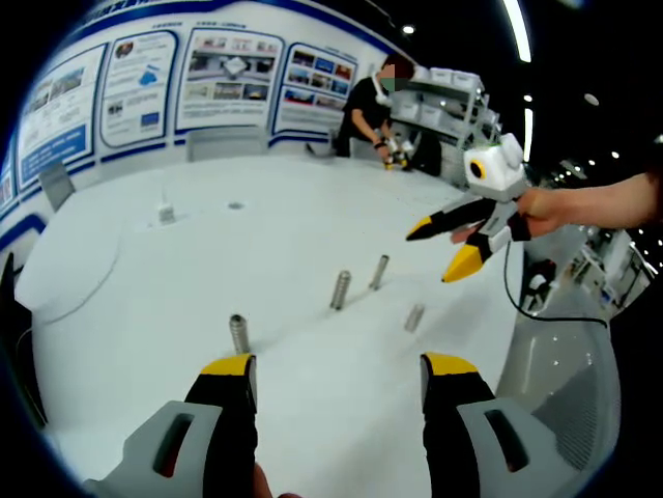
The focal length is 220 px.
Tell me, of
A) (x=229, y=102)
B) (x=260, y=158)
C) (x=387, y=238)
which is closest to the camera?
(x=387, y=238)

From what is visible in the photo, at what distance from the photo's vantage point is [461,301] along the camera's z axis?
0.337 m

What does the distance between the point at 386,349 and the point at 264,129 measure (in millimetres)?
1105

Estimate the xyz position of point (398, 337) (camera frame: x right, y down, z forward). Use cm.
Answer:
(7.9, 10.5, 25.5)

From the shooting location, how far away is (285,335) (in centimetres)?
22.9

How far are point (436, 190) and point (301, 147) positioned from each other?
5.701 ft

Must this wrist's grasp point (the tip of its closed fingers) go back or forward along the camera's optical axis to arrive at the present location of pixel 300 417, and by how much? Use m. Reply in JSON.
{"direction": "forward", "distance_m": 0.040}

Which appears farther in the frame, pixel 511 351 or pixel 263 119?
pixel 263 119

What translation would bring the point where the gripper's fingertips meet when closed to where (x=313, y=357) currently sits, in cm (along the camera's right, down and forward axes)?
(-2.7, 5.1, 9.8)

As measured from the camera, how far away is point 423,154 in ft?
7.060

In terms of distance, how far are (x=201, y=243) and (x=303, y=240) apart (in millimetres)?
185

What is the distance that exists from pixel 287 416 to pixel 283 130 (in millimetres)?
2423

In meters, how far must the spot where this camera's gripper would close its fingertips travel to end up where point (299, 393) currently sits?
0.102

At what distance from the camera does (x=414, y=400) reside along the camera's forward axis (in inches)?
7.20

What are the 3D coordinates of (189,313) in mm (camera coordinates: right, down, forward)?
(-175, 72, 215)

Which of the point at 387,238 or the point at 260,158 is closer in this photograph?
the point at 387,238

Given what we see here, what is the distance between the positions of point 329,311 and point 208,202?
399 mm

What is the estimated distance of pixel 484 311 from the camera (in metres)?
0.322

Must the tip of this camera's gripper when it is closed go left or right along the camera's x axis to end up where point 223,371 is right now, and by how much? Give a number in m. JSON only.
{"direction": "left", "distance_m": 0.052}

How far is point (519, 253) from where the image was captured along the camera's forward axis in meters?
0.639

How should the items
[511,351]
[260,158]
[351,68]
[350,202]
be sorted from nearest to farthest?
[511,351], [350,202], [260,158], [351,68]

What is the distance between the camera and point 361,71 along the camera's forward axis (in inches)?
80.62

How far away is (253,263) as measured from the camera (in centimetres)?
31.9

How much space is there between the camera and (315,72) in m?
1.769

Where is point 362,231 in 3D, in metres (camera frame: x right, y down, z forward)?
(0.058, -0.048, 0.475)

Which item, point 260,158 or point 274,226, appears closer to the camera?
point 274,226

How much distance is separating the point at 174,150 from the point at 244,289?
197.9cm
